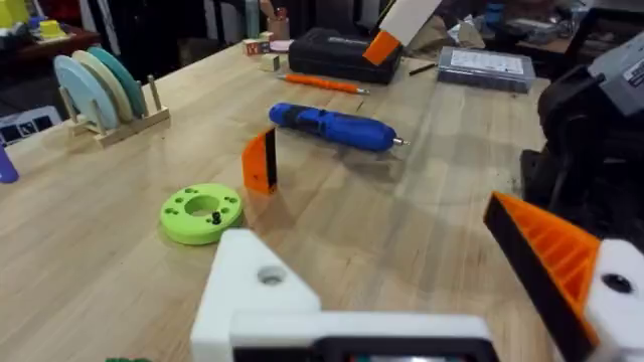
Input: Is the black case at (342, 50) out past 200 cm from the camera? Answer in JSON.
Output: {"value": false}
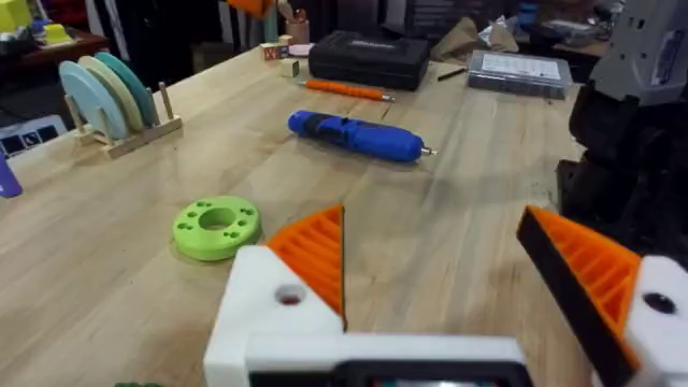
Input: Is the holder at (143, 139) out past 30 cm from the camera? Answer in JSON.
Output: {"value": true}
